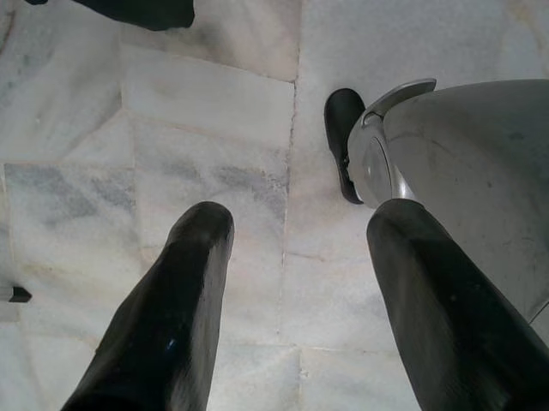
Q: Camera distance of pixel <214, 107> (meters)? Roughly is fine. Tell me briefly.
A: Around 0.58 metres.
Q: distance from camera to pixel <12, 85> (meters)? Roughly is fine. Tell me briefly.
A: Approximately 0.60 metres.
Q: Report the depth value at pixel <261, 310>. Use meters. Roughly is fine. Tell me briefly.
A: Around 0.65 metres.
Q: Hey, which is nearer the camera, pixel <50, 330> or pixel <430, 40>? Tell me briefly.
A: Going with pixel <430, 40>.
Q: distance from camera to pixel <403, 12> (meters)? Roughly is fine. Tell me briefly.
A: 0.52 metres from the camera.
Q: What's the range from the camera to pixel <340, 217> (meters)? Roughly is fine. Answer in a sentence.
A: It's 0.60 metres away.
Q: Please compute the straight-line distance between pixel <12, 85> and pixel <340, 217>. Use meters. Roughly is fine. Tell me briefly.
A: 0.63 metres
